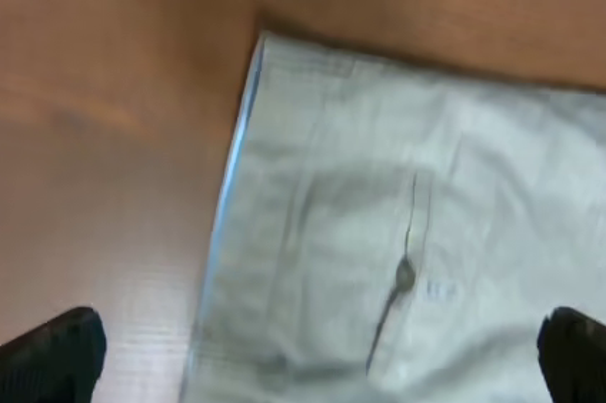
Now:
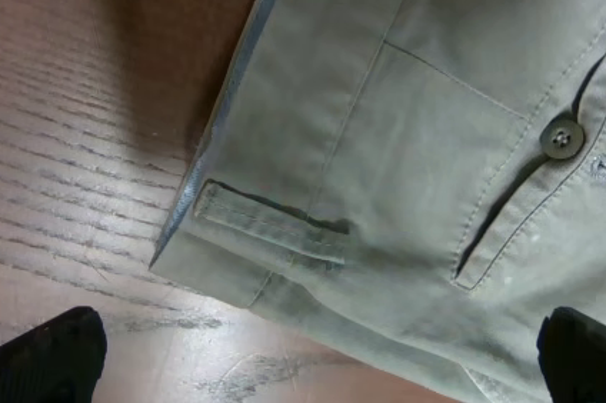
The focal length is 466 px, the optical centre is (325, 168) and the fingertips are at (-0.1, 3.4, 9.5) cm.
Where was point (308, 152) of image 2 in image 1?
[250, 323]
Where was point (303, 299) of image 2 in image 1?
out of view
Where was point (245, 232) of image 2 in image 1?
[222, 379]
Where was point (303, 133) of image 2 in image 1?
[245, 313]
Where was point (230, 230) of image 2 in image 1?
[214, 380]
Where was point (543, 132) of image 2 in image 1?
[396, 274]
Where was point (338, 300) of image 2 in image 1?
out of view
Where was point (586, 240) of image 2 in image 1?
[444, 333]
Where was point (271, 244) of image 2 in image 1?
[239, 383]
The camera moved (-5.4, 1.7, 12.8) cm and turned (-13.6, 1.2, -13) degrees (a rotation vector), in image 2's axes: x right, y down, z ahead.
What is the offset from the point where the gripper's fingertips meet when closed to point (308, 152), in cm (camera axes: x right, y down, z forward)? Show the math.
In image 1: (250, 323)
Lens distortion: small
Without the rotation = (250, 323) rotated by (13.6, -1.2, 13) degrees = (224, 188)
Disparity in x = 224 - 308 = -84 px
Pixels from centre = 224 - 325 = -101 px
Depth = (focal length * move right - pixels from centre * move ahead) / disparity = (466 * (-5.4) - (-101) * 12.8) / (-84) = (-2516.4 - (-1292.8)) / (-84) = -1223.6 / (-84) = 14.6 cm
Right of the camera = (x - centre x) * depth / focal length = (308 - 325) * 14.6 / 466 = -0.5 cm
Down from the camera = (y - centre y) * depth / focal length = (152 - 168) * 14.6 / 466 = -0.5 cm
From the fingertips = (right, down, depth) - fingertips = (-0.5, -0.5, 14.6) - (-0.1, 3.4, 9.5) = (-0.4, -3.9, 5.1) cm
Would the fingertips close on that exact spot? no
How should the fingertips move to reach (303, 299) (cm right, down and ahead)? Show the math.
In image 1: out of view, so can't triangulate
Depth by eye: about 16.6 cm
Right of the camera = (x - centre x) * depth / focal length = (303 - 325) * 16.6 / 466 = -0.8 cm
Down from the camera = (y - centre y) * depth / focal length = (299 - 168) * 16.6 / 466 = 4.7 cm
From the fingertips = (right, down, depth) - fingertips = (-0.8, 4.7, 16.6) - (-0.1, 3.4, 9.5) = (-0.7, 1.3, 7.1) cm
Would the fingertips close on that exact spot? no
